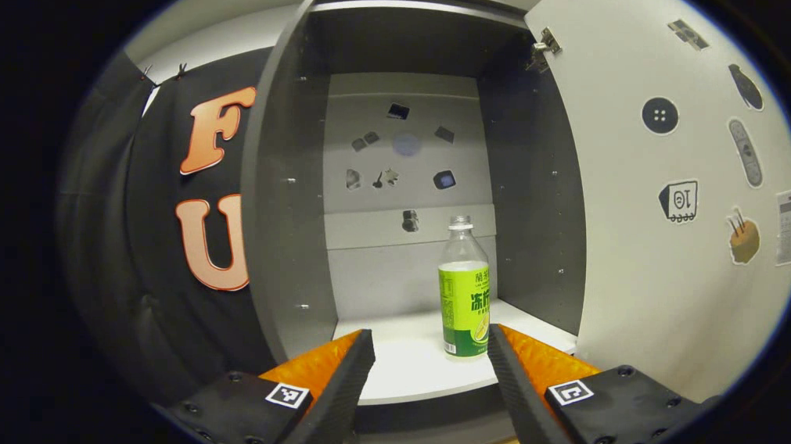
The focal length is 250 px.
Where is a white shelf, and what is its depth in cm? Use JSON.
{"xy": [407, 372], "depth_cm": 25.8}
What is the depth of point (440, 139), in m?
0.525
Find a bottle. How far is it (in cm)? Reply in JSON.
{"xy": [465, 293], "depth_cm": 27.5}
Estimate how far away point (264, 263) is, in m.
0.182
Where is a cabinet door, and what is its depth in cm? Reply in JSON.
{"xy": [634, 191], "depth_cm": 18.8}
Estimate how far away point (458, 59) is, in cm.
45.7
